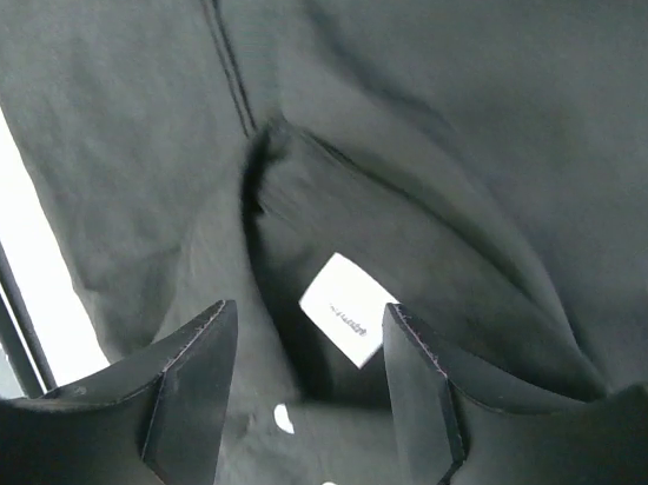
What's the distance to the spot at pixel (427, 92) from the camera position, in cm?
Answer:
17.3 centimetres.
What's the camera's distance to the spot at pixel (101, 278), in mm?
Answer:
219 millimetres.
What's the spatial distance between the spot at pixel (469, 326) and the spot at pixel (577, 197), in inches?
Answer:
2.5 inches.
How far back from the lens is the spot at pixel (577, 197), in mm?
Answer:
171 millimetres.
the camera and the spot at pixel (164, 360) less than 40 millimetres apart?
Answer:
No.
